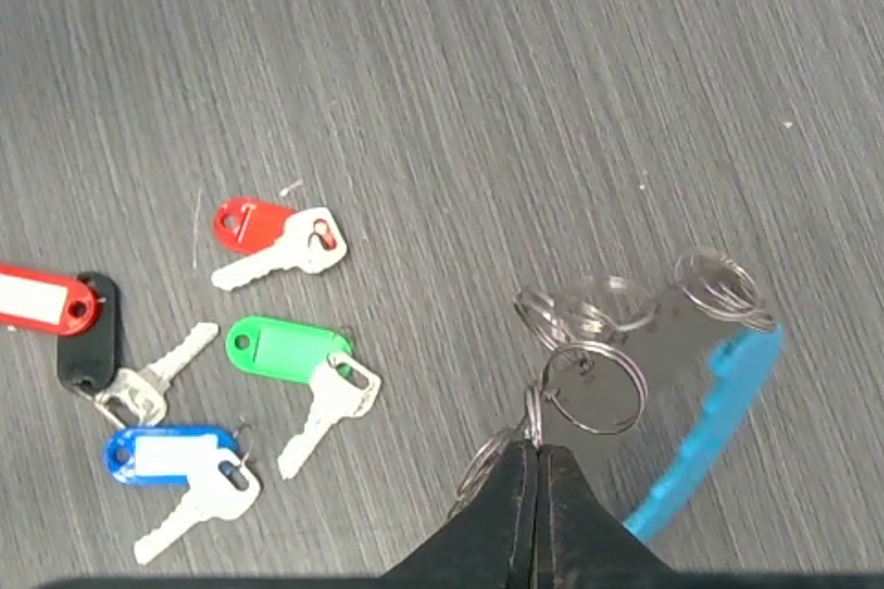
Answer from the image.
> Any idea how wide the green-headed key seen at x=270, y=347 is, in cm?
2.2
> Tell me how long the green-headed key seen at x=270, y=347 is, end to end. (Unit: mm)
39
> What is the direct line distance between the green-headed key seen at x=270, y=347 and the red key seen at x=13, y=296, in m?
0.097
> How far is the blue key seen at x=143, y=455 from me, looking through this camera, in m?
0.270
